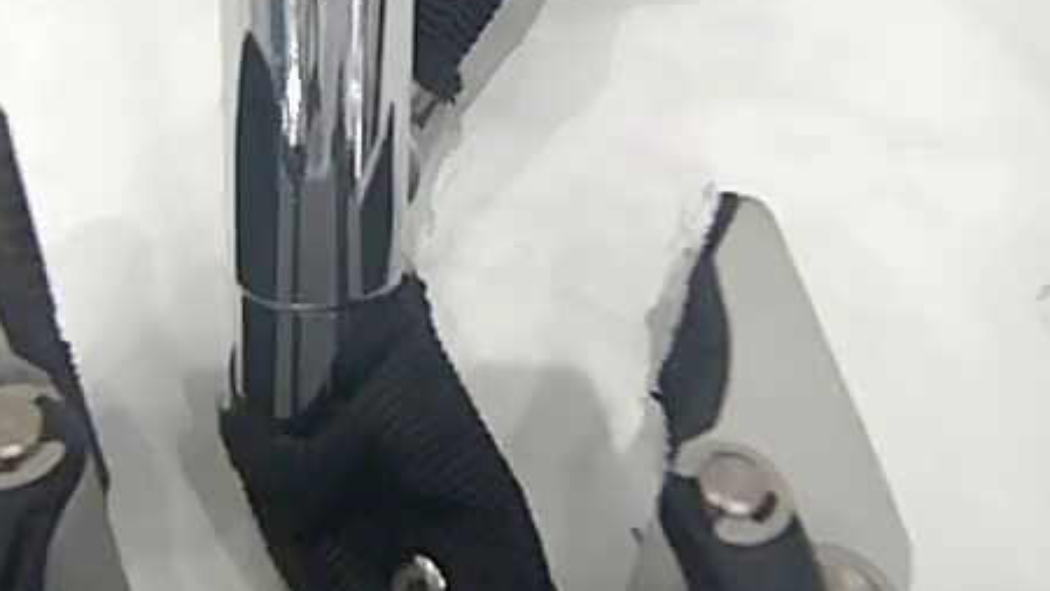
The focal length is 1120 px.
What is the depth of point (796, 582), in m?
0.083
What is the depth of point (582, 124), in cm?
13.8
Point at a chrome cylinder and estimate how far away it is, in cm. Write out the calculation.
Pixel: (318, 15)
Endpoints: (229, 177), (409, 177)
Size in the image = 409 − 229 = 180 px
True size ≈ 1.7 cm
Depth = focal length × true size ÷ size in the image = 1120 × 1.7 ÷ 180 = 10.6 cm
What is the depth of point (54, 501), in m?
0.079
